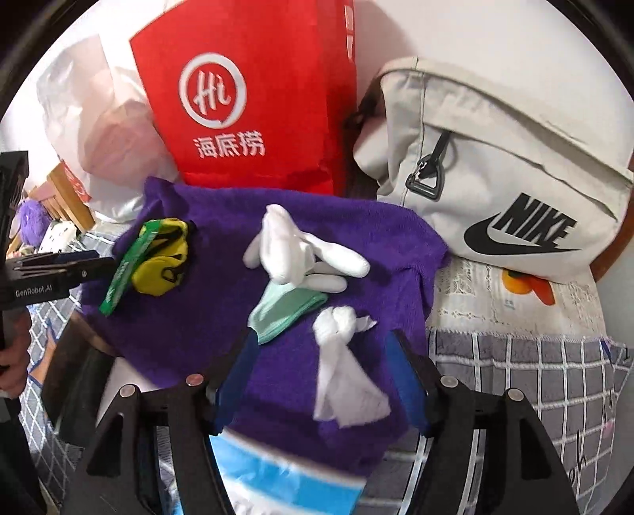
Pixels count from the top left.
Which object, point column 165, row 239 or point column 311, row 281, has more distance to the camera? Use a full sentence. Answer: Ranking point column 165, row 239 and point column 311, row 281 by depth, the farther comes out as point column 165, row 239.
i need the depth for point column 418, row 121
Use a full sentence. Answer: Seen from the camera, point column 418, row 121 lies at a depth of 16.8 cm.
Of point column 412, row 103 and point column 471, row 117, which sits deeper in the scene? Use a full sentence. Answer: Of point column 412, row 103 and point column 471, row 117, the camera is farther from point column 412, row 103.
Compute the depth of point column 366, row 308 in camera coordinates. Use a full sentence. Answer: The camera sees point column 366, row 308 at a depth of 19.6 cm.
